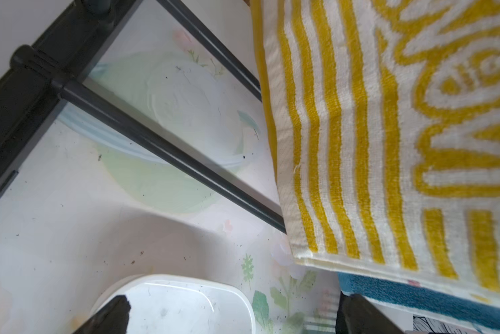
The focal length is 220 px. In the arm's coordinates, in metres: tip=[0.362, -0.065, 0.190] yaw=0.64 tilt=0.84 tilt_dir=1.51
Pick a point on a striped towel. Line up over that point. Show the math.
Striped towel: at (415, 82)
Where the gripper would land: (140, 252)
Gap right in the picture ≈ 0.057 m
Gap up in the picture ≈ 0.091 m
Picture right, in the arm's axes = (cos(yaw), sin(yaw)) = (cos(0.64), sin(0.64)) = (0.802, 0.597)
Picture up, in the arm's axes = (-sin(yaw), cos(yaw)) = (-0.597, 0.802)
Move = gap right · picture right + gap up · picture up = 0.057 · (0.802, 0.597) + 0.091 · (-0.597, 0.802) = (-0.009, 0.107) m
Target = tip + move = (0.362, -0.065) + (-0.009, 0.107) = (0.353, 0.042) m
Distance to move = √((-0.009)² + 0.107²) = 0.107 m
Lined up before moving (within 0.02 m)? 0.107 ≥ 0.02, so no
